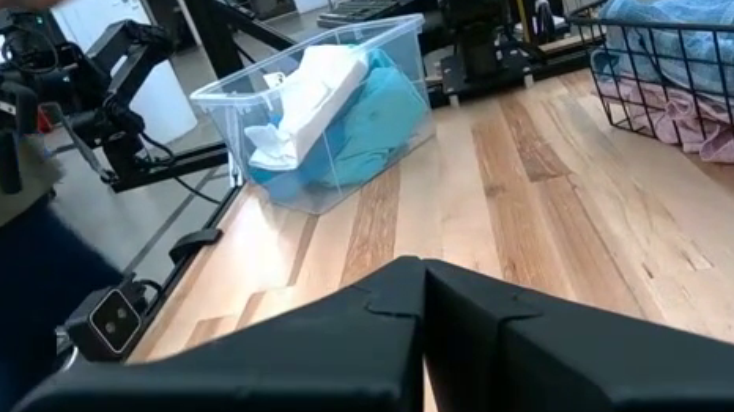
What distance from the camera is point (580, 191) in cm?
44.6

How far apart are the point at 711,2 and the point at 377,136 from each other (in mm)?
346

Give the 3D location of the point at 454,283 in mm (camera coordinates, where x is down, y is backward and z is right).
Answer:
(13, -85, 14)

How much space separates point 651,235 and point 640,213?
0.030m

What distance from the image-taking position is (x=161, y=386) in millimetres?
40

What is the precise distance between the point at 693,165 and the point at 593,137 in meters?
0.115

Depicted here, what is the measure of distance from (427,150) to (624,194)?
10.17 inches

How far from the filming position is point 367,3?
4.333 feet

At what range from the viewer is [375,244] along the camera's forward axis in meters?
0.475

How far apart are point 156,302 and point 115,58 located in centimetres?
58.4

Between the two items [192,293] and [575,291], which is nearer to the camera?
[575,291]

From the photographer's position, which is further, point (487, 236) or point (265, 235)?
point (265, 235)

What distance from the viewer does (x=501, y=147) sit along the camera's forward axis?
0.575 metres

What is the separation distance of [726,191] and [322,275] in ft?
1.088

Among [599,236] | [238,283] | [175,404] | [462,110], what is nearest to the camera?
[175,404]

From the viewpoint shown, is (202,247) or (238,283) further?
(202,247)

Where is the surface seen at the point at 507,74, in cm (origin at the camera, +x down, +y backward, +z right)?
(-18.8, -72.4, 20.2)

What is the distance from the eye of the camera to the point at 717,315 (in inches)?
11.49

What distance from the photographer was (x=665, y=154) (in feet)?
1.492

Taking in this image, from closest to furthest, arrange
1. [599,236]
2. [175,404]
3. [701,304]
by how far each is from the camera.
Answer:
[175,404]
[701,304]
[599,236]

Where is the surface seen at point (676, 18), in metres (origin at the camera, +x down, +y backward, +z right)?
(-0.160, -0.424, 0.263)

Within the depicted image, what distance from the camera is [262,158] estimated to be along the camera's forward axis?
1.951 feet

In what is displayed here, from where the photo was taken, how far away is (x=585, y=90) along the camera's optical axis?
0.641 metres
